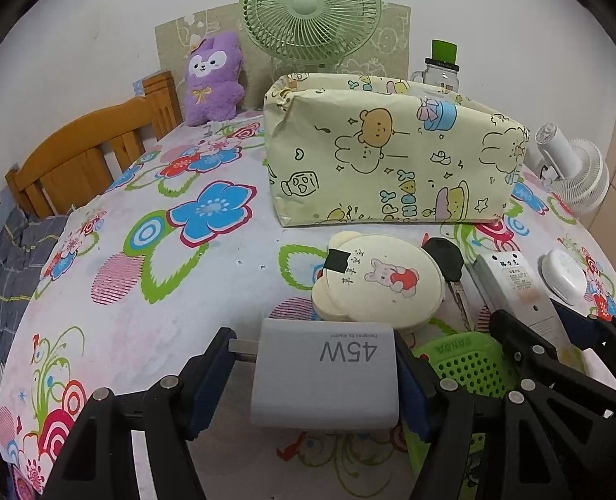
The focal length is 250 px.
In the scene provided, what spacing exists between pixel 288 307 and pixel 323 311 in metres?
0.023

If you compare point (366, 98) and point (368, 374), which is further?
point (366, 98)

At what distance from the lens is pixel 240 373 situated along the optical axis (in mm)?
113

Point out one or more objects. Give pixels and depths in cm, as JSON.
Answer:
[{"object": "gray charger", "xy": [325, 373], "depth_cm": 8.4}]

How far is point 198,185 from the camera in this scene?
0.825 feet

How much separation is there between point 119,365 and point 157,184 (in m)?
0.230

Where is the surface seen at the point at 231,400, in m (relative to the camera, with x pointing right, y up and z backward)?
(-0.037, -0.072, -0.102)

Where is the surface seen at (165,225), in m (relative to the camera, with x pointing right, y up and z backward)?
(-0.129, 0.024, -0.204)

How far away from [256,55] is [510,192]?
1.822 feet

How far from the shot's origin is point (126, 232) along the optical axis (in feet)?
0.664

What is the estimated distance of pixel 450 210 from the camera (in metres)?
0.174

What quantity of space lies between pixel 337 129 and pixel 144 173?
12.37 inches

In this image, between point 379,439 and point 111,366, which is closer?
point 379,439

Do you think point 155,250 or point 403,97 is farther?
point 155,250

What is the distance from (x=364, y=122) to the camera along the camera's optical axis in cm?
12.7

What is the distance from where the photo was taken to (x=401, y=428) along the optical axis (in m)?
0.089

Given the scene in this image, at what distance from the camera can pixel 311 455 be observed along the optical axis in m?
0.083

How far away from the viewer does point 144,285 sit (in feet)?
0.511
